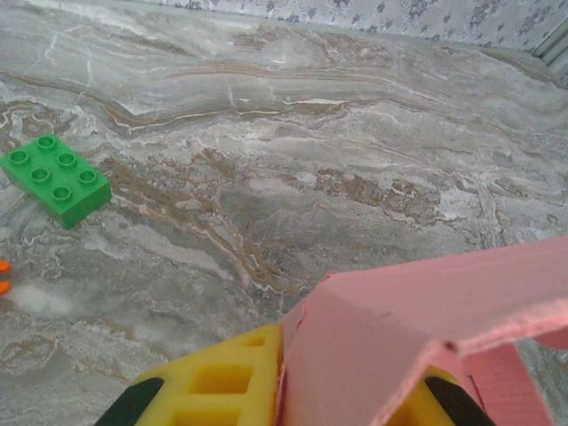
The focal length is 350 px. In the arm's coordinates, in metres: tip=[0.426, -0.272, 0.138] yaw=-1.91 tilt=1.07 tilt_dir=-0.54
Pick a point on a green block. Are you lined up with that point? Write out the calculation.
Green block: at (44, 168)
Spot straight below the gripper: (293, 344)
Error right in the picture: about -0.113 m
Error up in the picture: about 0.103 m
Picture right, in the arm's axes = (cos(yaw), sin(yaw)) = (cos(-1.91), sin(-1.91)) = (-0.333, -0.943)
Picture up, in the arm's axes = (-sin(yaw), cos(yaw)) = (0.943, -0.333)
Move = error right * picture right + error up * picture up = -0.113 * (-0.333, -0.943) + 0.103 * (0.943, -0.333) = (0.135, 0.072) m
Goal = tip + move = (0.426, -0.272) + (0.135, 0.072) = (0.561, -0.200) m
Distance to move = sqrt(0.135^2 + 0.072^2) = 0.153 m
Lined up (within 0.02 m)? 0.153 >= 0.02, so no
